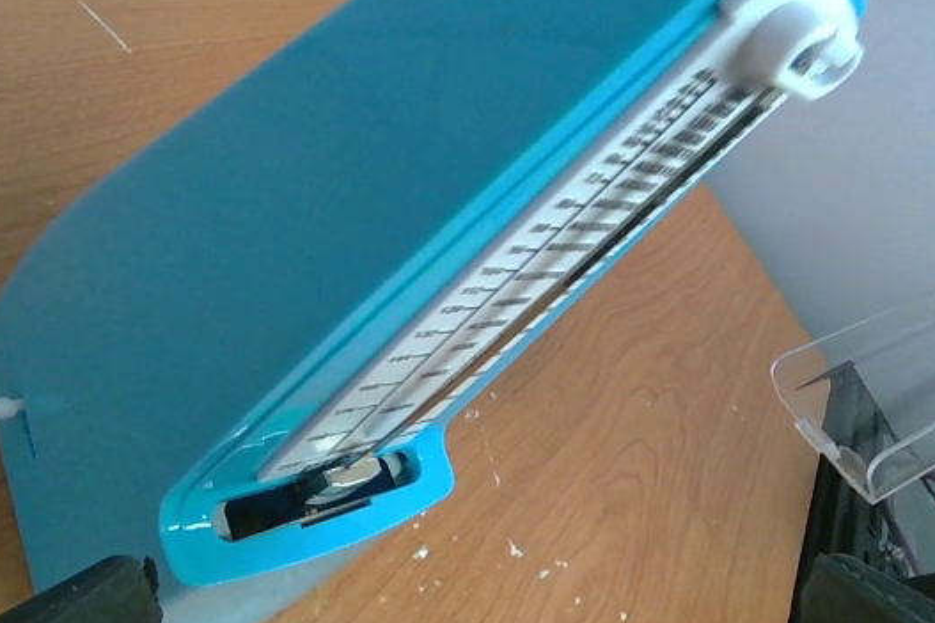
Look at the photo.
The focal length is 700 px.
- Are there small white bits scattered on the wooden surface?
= Yes, small white bits are scattered on the wood.
- Looking at the gripper, is the metronome seen at <384, 256> off to its left or its right?
= left
- How far back from the lens is the metronome seen at <384, 256>, in m? Just the number.
= 0.100
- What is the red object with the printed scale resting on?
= It's blue, not red; a wooden surface.
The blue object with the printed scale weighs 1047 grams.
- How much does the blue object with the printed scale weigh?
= It weighs 1047 grams.
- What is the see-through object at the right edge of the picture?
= A clear plastic holder or tray.
- Need the vertical delta between the gripper's pointing axis and the metronome seen at <384, 256> in end-effector coordinates. [m] Just the number. Use signs: + is down.
= -0.041
